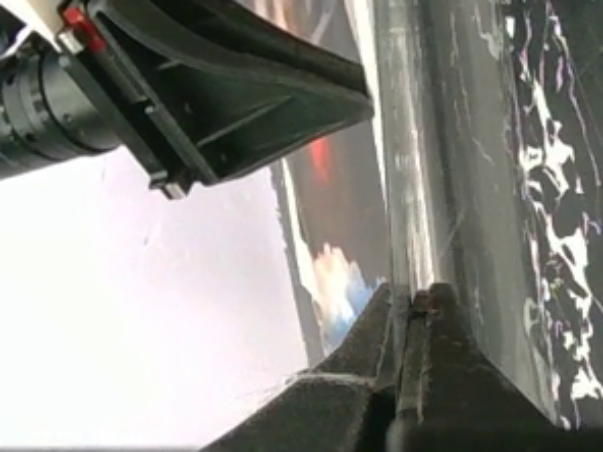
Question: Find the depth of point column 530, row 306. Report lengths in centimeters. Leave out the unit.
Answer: 33.6

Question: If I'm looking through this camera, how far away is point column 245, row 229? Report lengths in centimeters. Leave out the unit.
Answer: 90.6

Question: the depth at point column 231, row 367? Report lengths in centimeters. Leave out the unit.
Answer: 93.1

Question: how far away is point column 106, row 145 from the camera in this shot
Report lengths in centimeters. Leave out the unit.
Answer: 43.5

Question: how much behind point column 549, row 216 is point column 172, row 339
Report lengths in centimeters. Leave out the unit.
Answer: 61.0

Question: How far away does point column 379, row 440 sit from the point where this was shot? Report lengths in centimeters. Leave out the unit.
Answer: 8.1

